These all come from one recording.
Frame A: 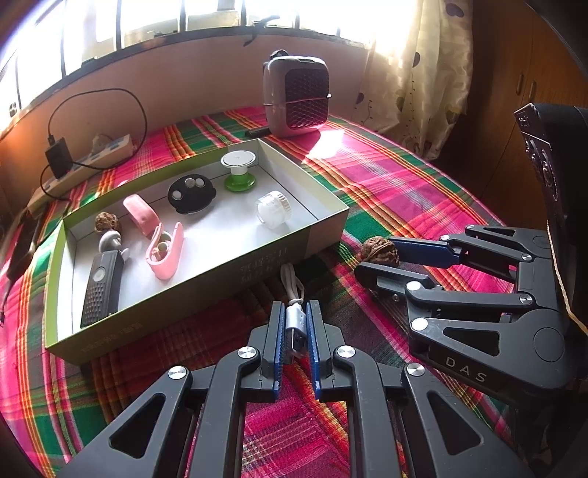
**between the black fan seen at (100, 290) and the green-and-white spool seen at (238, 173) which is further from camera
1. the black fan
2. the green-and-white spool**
2. the green-and-white spool

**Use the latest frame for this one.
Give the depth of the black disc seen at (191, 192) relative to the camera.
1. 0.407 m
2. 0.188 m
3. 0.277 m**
2. 0.188 m

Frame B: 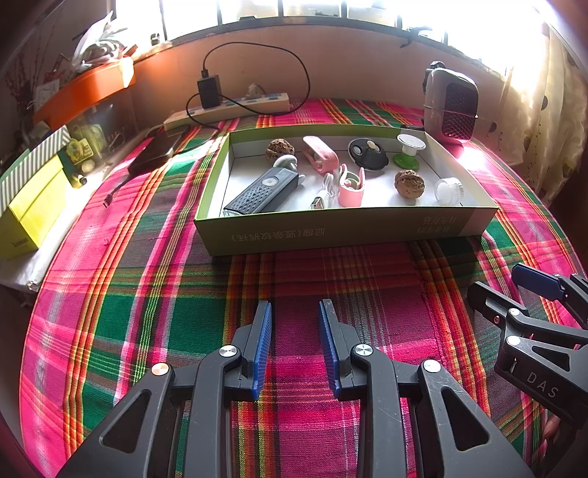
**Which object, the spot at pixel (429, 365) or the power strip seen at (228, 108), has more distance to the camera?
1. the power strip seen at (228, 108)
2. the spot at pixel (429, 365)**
1. the power strip seen at (228, 108)

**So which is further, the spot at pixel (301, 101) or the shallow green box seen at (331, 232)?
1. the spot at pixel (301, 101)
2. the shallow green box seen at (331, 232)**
1. the spot at pixel (301, 101)

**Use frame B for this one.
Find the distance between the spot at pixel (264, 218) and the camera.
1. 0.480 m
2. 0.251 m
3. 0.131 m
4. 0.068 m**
3. 0.131 m

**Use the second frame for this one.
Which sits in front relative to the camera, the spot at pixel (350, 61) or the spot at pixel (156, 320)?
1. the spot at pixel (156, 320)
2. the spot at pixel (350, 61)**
1. the spot at pixel (156, 320)

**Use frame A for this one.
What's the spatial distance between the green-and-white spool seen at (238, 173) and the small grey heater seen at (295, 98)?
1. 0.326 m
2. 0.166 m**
2. 0.166 m

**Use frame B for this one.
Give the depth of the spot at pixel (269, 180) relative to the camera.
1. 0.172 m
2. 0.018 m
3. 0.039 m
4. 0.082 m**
1. 0.172 m

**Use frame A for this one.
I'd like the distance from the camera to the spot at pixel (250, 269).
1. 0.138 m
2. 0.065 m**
1. 0.138 m

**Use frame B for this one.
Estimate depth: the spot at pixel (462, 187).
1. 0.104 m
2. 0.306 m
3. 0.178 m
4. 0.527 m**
3. 0.178 m

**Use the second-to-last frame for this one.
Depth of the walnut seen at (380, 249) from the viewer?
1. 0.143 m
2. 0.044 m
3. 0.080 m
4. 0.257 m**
1. 0.143 m

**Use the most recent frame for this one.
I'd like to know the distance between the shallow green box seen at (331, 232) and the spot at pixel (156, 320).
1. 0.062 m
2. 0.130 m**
2. 0.130 m

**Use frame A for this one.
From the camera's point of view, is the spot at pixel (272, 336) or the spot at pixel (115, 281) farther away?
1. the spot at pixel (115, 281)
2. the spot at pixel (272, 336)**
1. the spot at pixel (115, 281)

